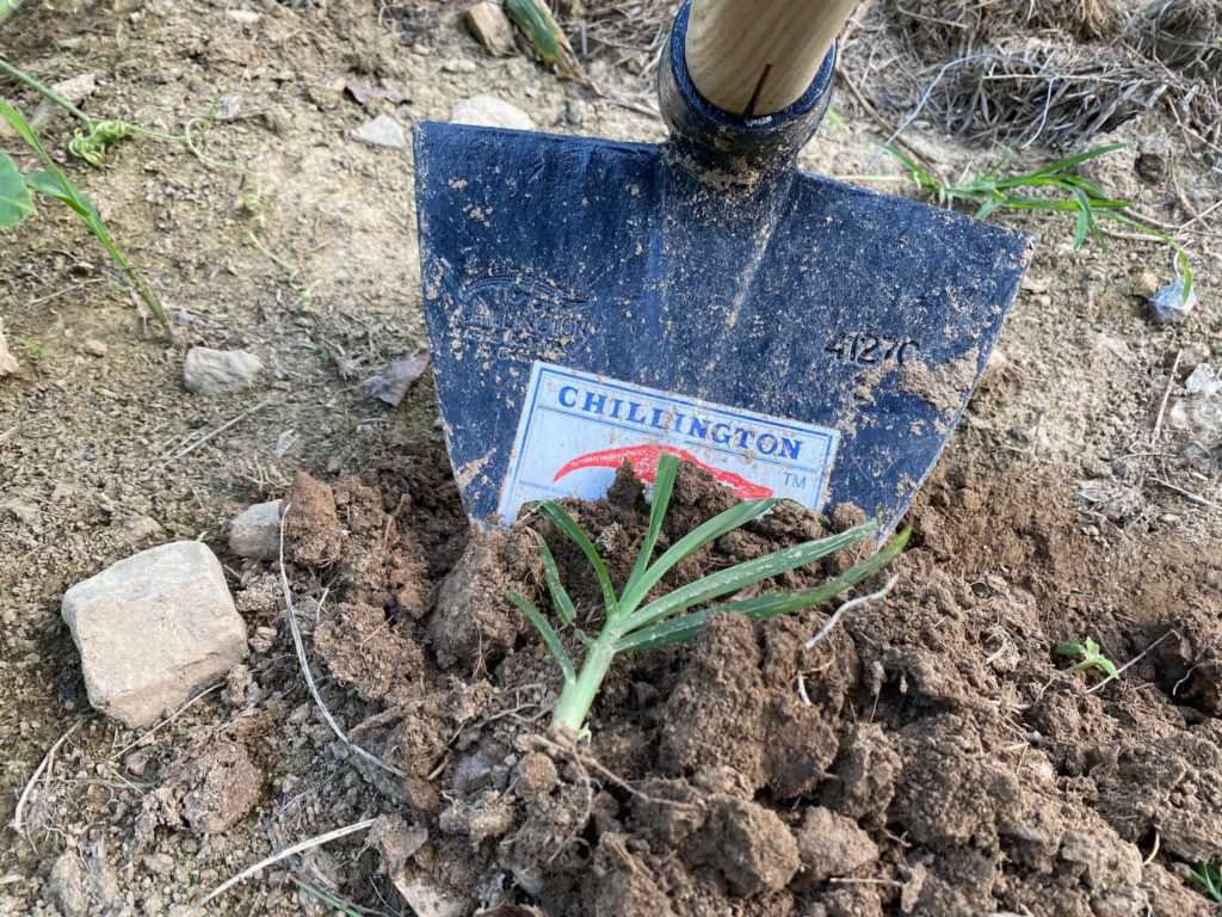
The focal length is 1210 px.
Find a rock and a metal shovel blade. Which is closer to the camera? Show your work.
Rock: at (153, 629), depth ~ 34.6 cm
Metal shovel blade: at (695, 321), depth ~ 40.5 cm
Depths: 34.6 < 40.5
Closer to the camera: rock
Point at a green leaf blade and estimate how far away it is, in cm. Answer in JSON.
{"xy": [760, 604], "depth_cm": 31.8}
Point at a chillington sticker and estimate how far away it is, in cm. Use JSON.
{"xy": [650, 430], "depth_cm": 39.7}
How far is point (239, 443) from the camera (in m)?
0.42
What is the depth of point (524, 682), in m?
0.33
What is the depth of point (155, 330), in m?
0.44
